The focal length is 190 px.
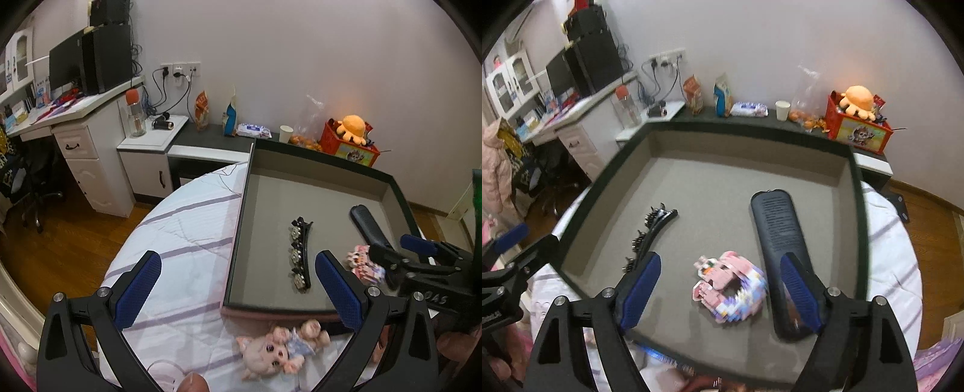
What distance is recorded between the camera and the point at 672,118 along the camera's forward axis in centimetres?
95.6

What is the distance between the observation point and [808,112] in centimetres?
77.6

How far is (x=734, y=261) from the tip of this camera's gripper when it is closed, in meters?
0.023

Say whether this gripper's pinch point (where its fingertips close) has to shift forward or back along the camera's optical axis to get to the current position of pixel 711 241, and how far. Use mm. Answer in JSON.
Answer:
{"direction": "forward", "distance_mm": 57}

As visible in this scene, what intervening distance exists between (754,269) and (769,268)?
1.9 cm

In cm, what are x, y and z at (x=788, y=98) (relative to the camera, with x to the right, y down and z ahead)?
(37.3, -58.3, 82.9)

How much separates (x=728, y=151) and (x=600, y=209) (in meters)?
0.181

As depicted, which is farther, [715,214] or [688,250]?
[715,214]

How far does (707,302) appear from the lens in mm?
133

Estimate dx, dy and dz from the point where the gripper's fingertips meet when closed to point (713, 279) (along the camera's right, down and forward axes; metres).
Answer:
(-0.006, 0.021, 0.011)

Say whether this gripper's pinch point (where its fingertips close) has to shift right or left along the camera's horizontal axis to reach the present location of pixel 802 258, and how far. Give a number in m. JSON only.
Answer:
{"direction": "right", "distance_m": 0.073}

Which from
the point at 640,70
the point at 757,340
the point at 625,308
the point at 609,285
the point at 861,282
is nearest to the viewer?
the point at 625,308

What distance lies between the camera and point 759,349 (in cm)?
12.1

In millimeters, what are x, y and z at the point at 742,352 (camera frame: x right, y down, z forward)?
(20, 124, 122)

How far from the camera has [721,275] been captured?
14.0 centimetres

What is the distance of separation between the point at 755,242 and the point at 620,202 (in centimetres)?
18.3

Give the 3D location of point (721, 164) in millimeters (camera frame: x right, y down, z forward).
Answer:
(4, -57, 246)

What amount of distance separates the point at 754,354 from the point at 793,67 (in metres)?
1.040

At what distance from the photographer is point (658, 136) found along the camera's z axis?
0.253 metres

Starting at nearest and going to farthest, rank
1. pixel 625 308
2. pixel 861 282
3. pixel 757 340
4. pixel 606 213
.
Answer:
pixel 625 308
pixel 861 282
pixel 757 340
pixel 606 213

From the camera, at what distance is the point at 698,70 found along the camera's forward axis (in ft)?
2.719

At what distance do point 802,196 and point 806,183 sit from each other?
0.068ft

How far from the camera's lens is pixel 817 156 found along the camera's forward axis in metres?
0.195

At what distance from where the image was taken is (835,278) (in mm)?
142

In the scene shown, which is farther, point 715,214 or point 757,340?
point 715,214

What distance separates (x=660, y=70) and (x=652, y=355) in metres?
1.234

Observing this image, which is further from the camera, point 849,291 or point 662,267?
point 662,267
